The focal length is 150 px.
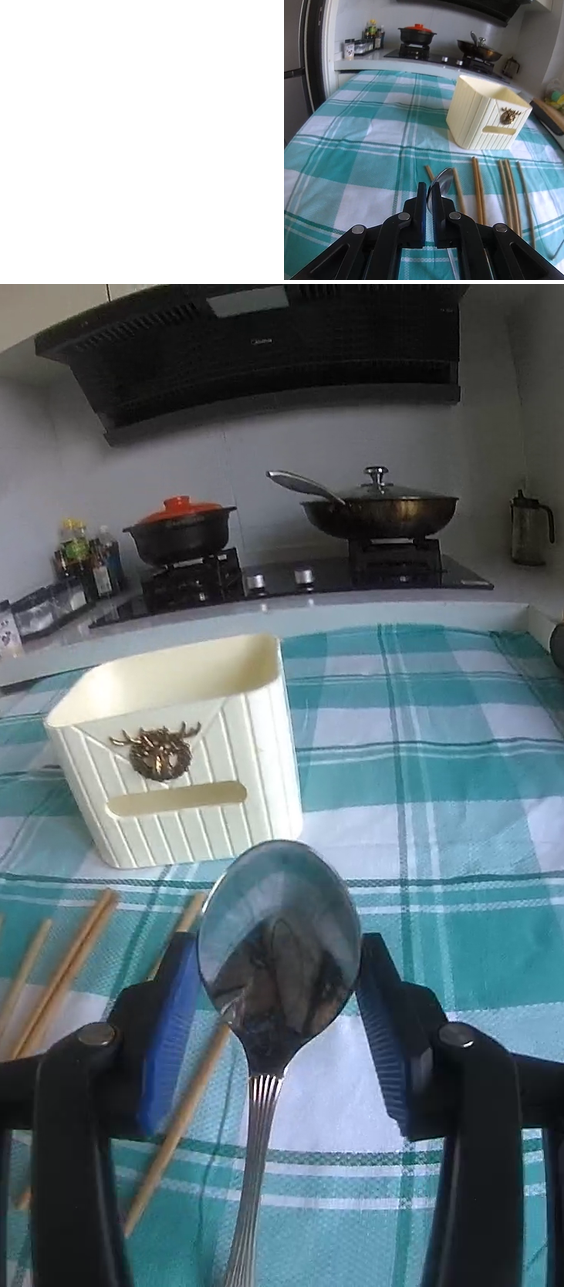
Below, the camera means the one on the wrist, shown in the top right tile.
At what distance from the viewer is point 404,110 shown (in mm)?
386

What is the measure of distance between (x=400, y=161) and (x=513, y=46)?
1422 millimetres

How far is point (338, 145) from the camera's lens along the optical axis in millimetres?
254

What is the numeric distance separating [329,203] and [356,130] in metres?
0.168

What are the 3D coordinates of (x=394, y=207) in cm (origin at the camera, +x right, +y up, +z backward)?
(-4.1, -9.2, -18.8)

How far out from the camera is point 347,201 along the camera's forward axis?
178 mm

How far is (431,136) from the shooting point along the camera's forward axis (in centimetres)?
31.9

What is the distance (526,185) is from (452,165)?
168mm

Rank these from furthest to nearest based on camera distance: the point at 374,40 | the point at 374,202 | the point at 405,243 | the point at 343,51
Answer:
1. the point at 374,40
2. the point at 343,51
3. the point at 374,202
4. the point at 405,243

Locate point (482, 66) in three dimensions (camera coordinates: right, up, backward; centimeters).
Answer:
(37.3, 48.6, -83.2)

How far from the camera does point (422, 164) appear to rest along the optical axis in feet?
0.840

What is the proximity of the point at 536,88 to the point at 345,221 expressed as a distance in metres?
1.188

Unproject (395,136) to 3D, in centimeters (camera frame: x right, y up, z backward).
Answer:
(-5.8, 0.8, -30.3)

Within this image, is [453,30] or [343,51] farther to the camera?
[453,30]

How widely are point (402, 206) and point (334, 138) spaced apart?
19.5 cm

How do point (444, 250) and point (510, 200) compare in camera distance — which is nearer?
point (444, 250)

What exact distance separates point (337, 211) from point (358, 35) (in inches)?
41.70

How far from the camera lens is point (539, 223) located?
0.182m

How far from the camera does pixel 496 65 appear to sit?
1.108 metres

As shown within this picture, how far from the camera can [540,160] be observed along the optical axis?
0.327 meters

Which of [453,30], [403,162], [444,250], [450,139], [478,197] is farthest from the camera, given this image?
[453,30]

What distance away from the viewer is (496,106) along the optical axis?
0.239m

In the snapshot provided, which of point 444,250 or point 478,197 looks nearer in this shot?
point 444,250
